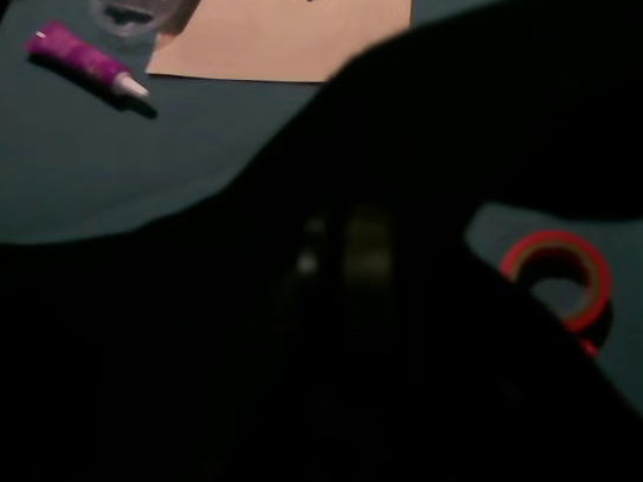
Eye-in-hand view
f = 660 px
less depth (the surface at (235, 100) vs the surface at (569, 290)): The surface at (569, 290)
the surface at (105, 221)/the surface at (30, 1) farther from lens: The surface at (30, 1)
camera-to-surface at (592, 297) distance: 10.0 in
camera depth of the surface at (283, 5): 14.0 in
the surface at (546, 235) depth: 10.4 in
